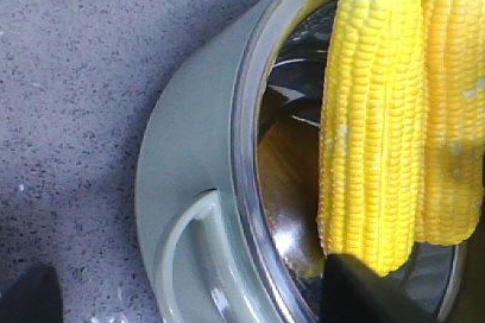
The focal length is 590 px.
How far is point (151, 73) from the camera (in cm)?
37.8
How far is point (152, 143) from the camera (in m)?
0.307
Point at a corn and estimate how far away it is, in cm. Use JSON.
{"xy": [372, 109], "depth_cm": 26.9}
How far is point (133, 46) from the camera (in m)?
0.379
